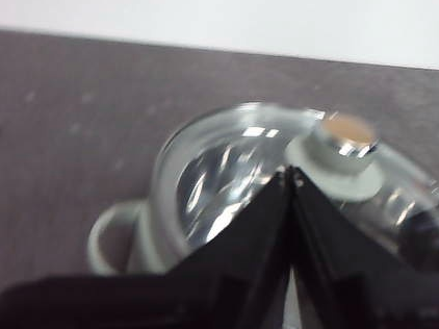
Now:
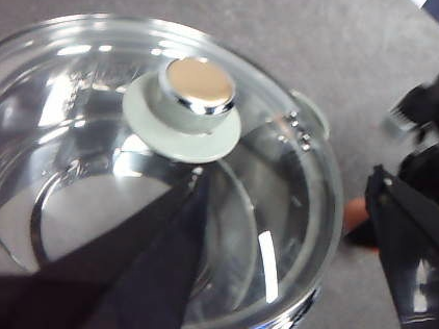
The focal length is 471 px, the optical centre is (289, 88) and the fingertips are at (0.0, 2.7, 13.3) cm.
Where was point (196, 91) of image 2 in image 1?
[343, 136]
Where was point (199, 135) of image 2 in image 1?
[348, 177]
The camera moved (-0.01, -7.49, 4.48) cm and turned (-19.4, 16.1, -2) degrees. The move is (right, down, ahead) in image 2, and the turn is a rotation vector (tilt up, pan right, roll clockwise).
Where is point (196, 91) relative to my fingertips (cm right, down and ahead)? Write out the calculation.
Match in image 1: (343, 136)
Lens distortion: small
With the camera's turn undone = (343, 136) rotated by (19.4, -16.1, 2) degrees = (209, -28)
Shift in y = -28 - 91 = -119 px
Pixels from centre = -28 - 88 = -116 px
Depth = (focal length * move down - pixels from centre * move ahead) / shift = (471 * (-7.49) - (-116) * 4.48) / (-119) = (-3527.79 - (-519.68)) / (-119) = -3008.11 / (-119) = 25.3 cm
Right of the camera = (x - centre x) * depth / focal length = (196 - 289) * 25.3 / 471 = -5.0 cm
Down from the camera = (y - centre y) * depth / focal length = (91 - 88) * 25.3 / 471 = 0.2 cm
Offset = (right, down, depth) - fingertips = (-5.0, 0.2, 25.3) - (0.0, 2.7, 13.3) = (-5.0, -2.5, 12.0) cm
Is that point where the fingertips would close? no
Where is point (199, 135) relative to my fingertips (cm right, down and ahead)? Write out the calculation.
Match in image 1: (348, 177)
Lens distortion: small
With the camera's turn undone = (348, 177) rotated by (19.4, -16.1, 2) degrees = (213, 15)
Shift in y = 15 - 135 = -120 px
Pixels from centre = 15 - 88 = -73 px
Depth = (focal length * move down - pixels from centre * move ahead) / shift = (471 * (-7.49) - (-73) * 4.48) / (-120) = (-3527.79 - (-327.04)) / (-120) = -3200.75 / (-120) = 26.7 cm
Right of the camera = (x - centre x) * depth / focal length = (199 - 289) * 26.7 / 471 = -5.1 cm
Down from the camera = (y - centre y) * depth / focal length = (135 - 88) * 26.7 / 471 = 2.7 cm
Offset = (right, down, depth) - fingertips = (-5.1, 2.7, 26.7) - (0.0, 2.7, 13.3) = (-5.1, 0.0, 13.4) cm
Is that point where the fingertips would close? no
